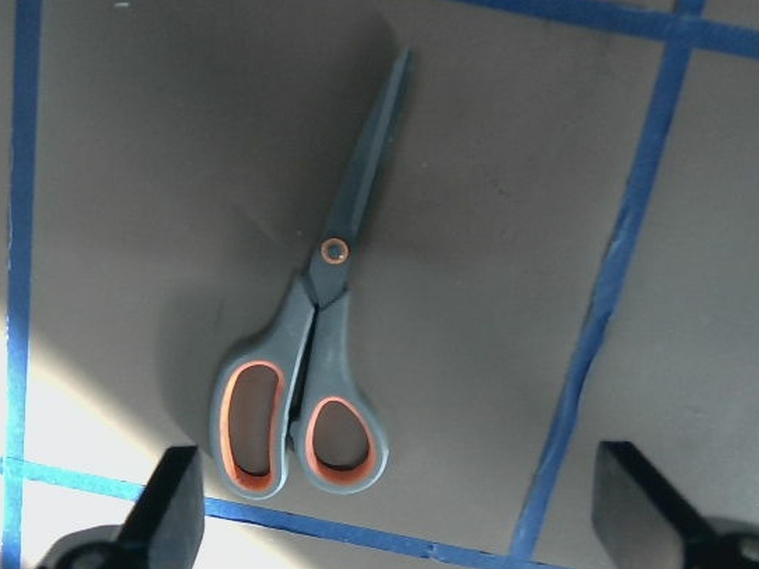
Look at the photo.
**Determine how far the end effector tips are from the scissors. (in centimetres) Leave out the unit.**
11.8

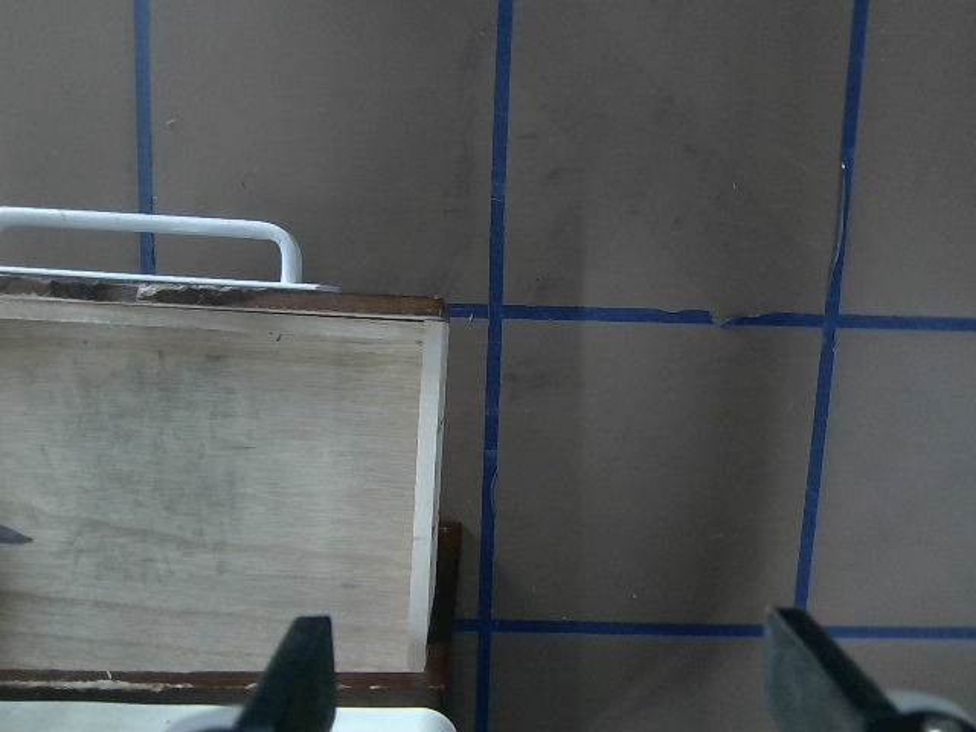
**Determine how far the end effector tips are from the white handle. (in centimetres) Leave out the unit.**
34.0

